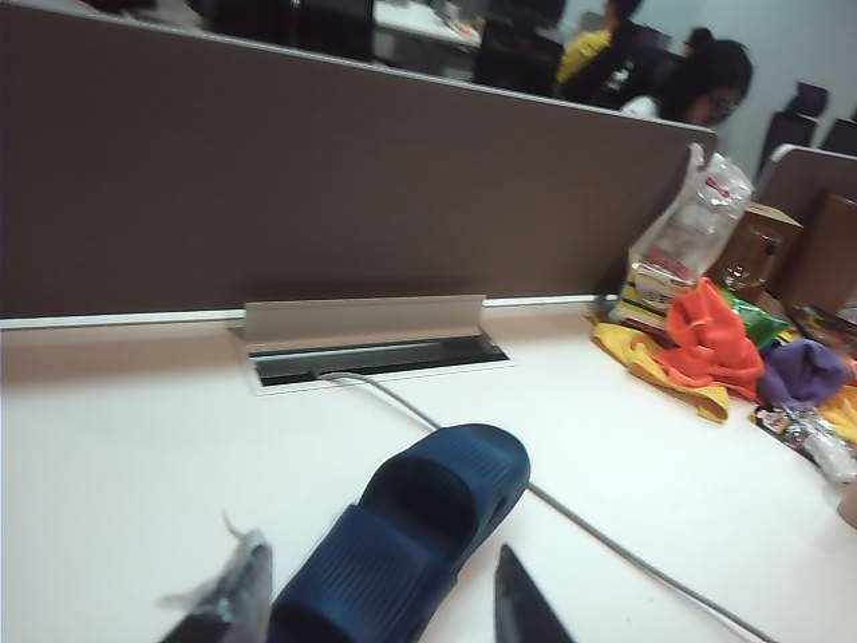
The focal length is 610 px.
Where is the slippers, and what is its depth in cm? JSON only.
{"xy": [402, 535], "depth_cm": 49.3}
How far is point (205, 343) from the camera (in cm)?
75.2
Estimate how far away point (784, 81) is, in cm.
353.9
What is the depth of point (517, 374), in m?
0.883
